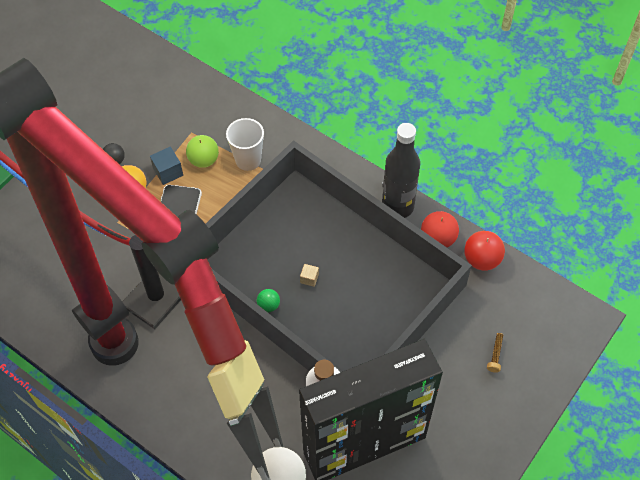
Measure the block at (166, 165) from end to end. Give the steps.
Actual size ≈ 5.5 cm
Endpoints: (160, 151), (173, 179)
Apparent size = √((173 - 160)² + (179 - 151)²) = 31 px
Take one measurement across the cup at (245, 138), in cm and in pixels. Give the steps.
Actual size ≈ 9.5 cm
Endpoints: (245, 118), (245, 169)
Apparent size = 169 - 118 = 51 px
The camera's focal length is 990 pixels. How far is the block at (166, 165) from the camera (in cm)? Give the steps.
Depth = focal length · actual size / apparent size = 990 · 5.5 / 31 = 175.6 cm
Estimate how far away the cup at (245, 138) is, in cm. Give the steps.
Depth = focal length · actual size / apparent size = 990 · 9.5 / 51 = 184.4 cm
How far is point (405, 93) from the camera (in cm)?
294.8
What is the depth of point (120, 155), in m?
1.838
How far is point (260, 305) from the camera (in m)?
1.682
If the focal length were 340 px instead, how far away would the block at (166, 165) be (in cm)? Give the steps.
Depth = focal length · actual size / apparent size = 340 · 5.5 / 31 = 60.3 cm
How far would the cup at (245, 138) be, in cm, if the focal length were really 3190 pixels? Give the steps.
Depth = focal length · actual size / apparent size = 3190 · 9.5 / 51 = 594.2 cm
